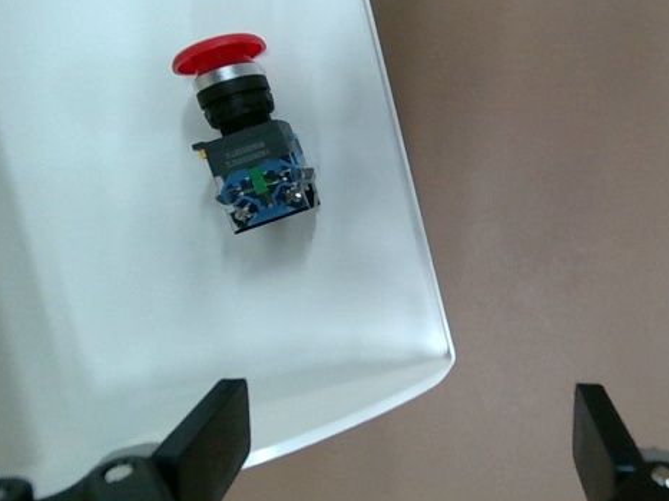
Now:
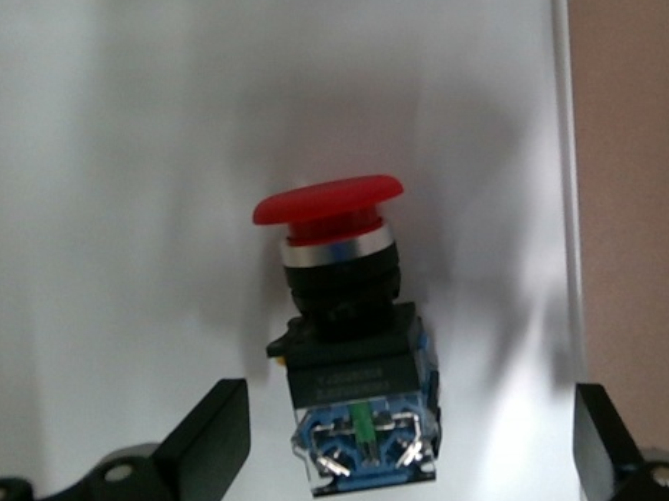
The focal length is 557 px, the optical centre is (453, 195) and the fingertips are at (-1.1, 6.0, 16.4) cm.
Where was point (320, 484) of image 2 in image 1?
[238, 227]
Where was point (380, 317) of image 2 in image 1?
[259, 114]
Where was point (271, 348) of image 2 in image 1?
[195, 145]
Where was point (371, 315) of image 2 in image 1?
[253, 114]
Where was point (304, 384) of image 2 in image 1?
[217, 159]
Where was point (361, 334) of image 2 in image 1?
[249, 126]
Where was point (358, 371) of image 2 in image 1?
[249, 146]
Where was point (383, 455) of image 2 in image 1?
[274, 200]
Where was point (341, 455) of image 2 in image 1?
[249, 207]
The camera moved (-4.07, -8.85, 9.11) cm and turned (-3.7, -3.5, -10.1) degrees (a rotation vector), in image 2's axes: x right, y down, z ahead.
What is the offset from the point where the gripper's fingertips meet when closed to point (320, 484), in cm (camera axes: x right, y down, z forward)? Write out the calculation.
Match in image 1: (238, 227)
Lens distortion: small
Without the rotation = (238, 227) rotated by (3.7, 3.5, 10.1) degrees = (277, 156)
Shift in y = 156 - 484 = -328 px
Pixels from centre = 156 - 195 = -39 px
Depth = (focal length × move down - pixels from centre × move ahead) / shift = (557 × (-8.85) - (-39) × 9.11) / (-328) = (-4929.45 - (-355.29)) / (-328) = -4574.16 / (-328) = 13.9 cm
Right of the camera = (x - centre x) × depth / focal length = (320 - 453) × 13.9 / 557 = -3.3 cm
Down from the camera = (y - centre y) × depth / focal length = (484 - 195) × 13.9 / 557 = 7.2 cm
Offset = (right, down, depth) - fingertips = (-3.3, 7.2, 13.9) - (-1.1, 6.0, 16.4) = (-2.2, 1.2, -2.5) cm
Between the fingers? maybe
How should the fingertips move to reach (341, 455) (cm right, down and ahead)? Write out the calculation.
Match in image 1: (249, 207)
Lens distortion: small
Without the rotation = (249, 207) rotated by (3.7, 3.5, 10.1) degrees = (290, 139)
Shift in y = 139 - 455 = -316 px
Pixels from centre = 139 - 195 = -56 px
Depth = (focal length × move down - pixels from centre × move ahead) / shift = (557 × (-8.85) - (-56) × 9.11) / (-316) = (-4929.45 - (-510.16)) / (-316) = -4419.29 / (-316) = 14.0 cm
Right of the camera = (x - centre x) × depth / focal length = (341 - 453) × 14.0 / 557 = -2.8 cm
Down from the camera = (y - centre y) × depth / focal length = (455 - 195) × 14.0 / 557 = 6.5 cm
Offset = (right, down, depth) - fingertips = (-2.8, 6.5, 14.0) - (-1.1, 6.0, 16.4) = (-1.7, 0.5, -2.4) cm
Between the fingers? yes
